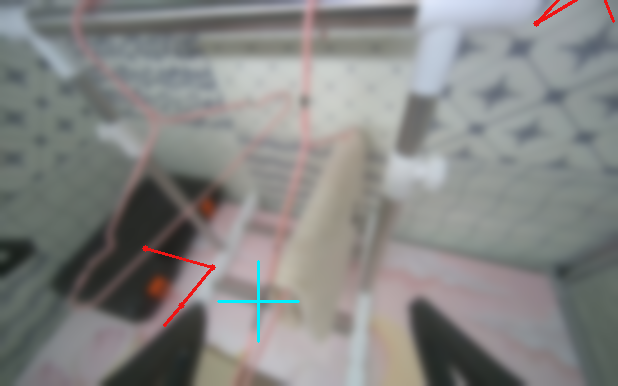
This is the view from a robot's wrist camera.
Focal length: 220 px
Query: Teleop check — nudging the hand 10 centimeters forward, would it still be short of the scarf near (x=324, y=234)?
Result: Yes
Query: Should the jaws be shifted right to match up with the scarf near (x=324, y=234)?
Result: Yes
